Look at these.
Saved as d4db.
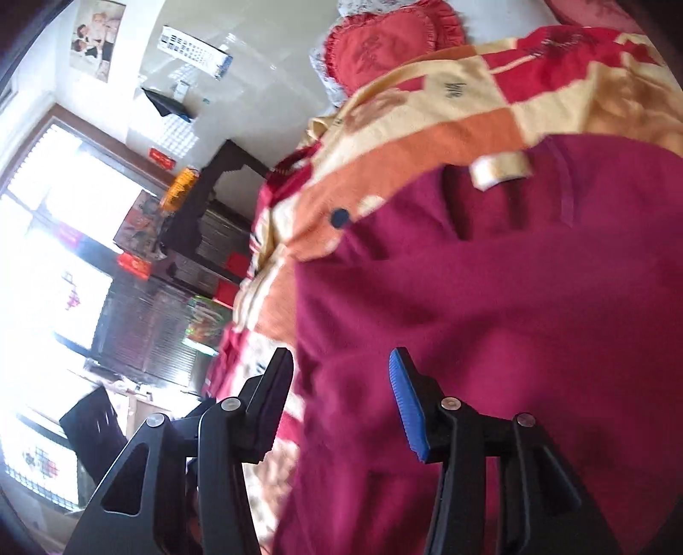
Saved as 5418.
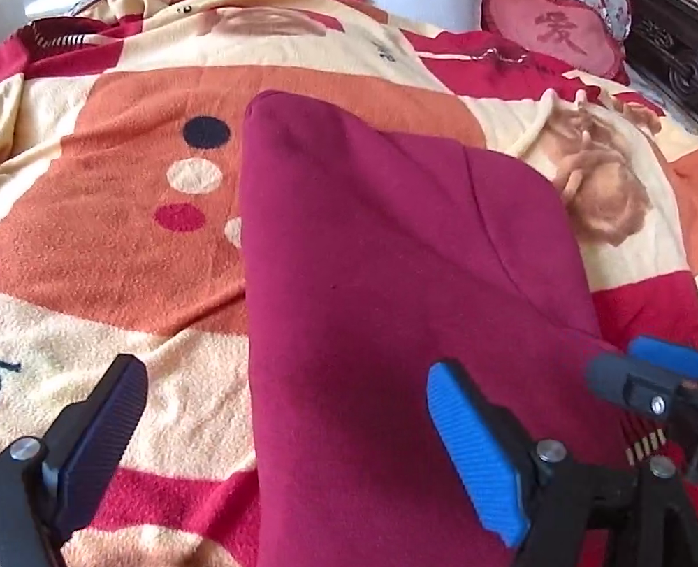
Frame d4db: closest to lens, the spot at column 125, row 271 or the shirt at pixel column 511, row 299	shirt at pixel column 511, row 299
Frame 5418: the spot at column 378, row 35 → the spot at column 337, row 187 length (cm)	32.5
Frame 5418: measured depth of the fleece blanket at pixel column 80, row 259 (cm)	21.2
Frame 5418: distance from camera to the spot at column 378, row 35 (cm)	43.4
